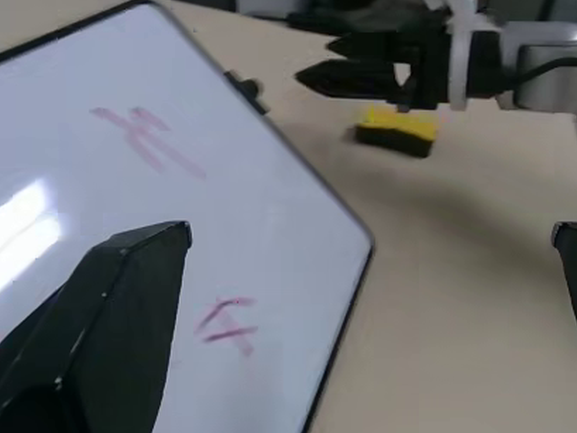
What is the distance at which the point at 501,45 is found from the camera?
0.36 metres

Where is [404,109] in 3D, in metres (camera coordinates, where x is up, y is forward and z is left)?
(0.077, 0.389, -0.083)

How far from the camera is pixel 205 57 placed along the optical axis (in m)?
0.34

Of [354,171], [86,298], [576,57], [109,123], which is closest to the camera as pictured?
[86,298]

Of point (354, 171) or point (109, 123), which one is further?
point (354, 171)

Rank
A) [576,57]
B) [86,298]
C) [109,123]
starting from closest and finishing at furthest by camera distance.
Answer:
[86,298]
[109,123]
[576,57]

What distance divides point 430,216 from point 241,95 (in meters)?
0.16

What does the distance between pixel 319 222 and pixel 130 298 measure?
0.26 m

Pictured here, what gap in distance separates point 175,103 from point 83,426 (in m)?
0.25

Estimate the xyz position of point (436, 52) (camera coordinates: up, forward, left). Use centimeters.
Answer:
(11.1, 36.3, -10.0)

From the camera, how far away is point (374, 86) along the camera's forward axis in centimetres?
38.4

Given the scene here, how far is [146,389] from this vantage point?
82 mm

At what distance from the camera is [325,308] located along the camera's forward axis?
0.30 m

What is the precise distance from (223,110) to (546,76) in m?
0.21

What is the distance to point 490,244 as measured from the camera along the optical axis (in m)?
0.38

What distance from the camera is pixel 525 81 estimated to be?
349 mm

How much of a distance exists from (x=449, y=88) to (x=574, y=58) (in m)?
0.08

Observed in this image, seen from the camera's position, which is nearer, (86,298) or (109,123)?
(86,298)

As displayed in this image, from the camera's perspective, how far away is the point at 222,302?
9.86 inches

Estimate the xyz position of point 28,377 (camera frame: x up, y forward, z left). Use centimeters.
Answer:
(-1.7, 6.1, 2.8)

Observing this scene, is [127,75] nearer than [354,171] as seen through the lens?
Yes

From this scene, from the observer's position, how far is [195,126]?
29.9cm

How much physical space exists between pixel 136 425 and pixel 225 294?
0.579 ft
